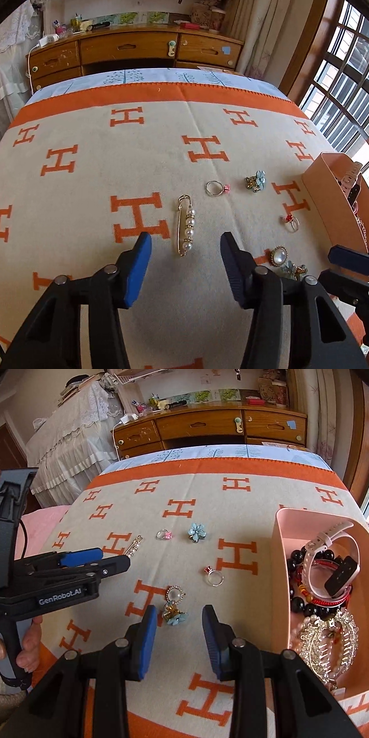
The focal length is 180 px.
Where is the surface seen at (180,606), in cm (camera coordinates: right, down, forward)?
(-0.4, 5.2, 16.6)

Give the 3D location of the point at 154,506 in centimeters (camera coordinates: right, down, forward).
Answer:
(-4.9, -7.8, 27.7)

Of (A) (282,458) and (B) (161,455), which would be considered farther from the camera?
(B) (161,455)

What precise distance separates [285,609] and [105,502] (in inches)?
14.39

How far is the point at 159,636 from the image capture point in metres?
0.15

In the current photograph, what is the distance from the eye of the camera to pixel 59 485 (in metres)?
1.24

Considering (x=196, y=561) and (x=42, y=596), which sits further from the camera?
(x=196, y=561)

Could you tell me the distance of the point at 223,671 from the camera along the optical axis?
62 millimetres

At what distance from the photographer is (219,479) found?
0.932ft

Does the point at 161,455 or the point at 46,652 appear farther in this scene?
the point at 161,455

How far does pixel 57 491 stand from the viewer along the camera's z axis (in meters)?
1.31

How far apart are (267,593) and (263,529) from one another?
0.09 m

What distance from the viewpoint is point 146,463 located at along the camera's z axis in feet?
1.38

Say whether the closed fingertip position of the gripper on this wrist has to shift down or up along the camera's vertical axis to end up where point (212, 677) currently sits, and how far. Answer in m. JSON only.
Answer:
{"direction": "down", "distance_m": 0.060}

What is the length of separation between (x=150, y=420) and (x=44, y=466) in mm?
1221

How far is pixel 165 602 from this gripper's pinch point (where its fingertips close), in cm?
4.9

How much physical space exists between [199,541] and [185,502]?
85 millimetres

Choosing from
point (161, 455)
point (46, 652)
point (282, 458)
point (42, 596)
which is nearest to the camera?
point (42, 596)

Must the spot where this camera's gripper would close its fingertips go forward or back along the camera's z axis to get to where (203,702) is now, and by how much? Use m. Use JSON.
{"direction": "back", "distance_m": 0.021}

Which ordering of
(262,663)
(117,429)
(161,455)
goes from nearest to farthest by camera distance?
(262,663) → (161,455) → (117,429)

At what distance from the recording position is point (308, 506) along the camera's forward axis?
0.680 feet

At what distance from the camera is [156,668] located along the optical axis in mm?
132

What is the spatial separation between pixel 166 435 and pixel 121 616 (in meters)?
1.04

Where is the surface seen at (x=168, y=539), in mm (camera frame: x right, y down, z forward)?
(-20, -18, 223)

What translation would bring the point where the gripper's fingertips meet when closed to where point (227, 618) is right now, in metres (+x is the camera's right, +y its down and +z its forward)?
(0.043, 0.014, 0.022)

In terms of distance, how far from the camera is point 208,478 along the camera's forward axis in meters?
0.29

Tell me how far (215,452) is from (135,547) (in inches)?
12.60
